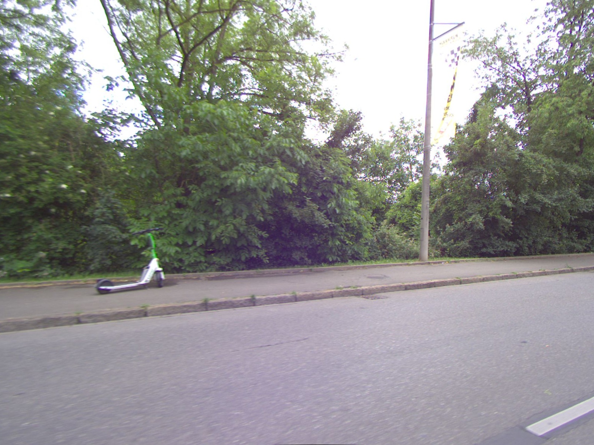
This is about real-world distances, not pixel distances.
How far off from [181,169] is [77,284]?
5.21 m

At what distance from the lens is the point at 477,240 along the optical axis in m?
15.3

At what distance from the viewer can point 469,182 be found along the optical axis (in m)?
16.2

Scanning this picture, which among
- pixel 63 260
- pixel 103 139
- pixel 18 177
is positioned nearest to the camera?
pixel 18 177

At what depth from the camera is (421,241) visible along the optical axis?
41.9 ft

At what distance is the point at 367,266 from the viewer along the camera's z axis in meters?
10.9

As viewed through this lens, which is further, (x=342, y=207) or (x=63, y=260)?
(x=342, y=207)

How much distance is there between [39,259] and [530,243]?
18.8 meters

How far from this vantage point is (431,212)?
53.3ft

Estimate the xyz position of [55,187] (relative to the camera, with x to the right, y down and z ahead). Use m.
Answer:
(-5.35, -0.74, 8.49)

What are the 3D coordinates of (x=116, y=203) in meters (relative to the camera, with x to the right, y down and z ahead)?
(-4.15, -0.42, 8.72)

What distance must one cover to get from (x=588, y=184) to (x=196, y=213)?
70.7 feet

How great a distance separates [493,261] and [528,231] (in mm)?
5420

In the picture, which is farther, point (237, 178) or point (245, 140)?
point (245, 140)

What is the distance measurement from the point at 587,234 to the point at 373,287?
729 inches

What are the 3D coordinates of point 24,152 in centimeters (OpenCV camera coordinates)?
(-593, -146, 838)

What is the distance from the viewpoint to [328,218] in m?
10.9

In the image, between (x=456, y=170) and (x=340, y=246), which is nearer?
(x=340, y=246)

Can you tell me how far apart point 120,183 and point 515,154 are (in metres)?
14.8

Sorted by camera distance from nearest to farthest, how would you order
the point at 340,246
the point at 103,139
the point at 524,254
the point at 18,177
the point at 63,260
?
the point at 18,177 < the point at 63,260 < the point at 103,139 < the point at 340,246 < the point at 524,254

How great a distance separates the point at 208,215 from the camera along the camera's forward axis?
34.5 ft

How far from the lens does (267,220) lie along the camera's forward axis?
1043cm

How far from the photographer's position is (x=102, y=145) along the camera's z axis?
30.6 ft
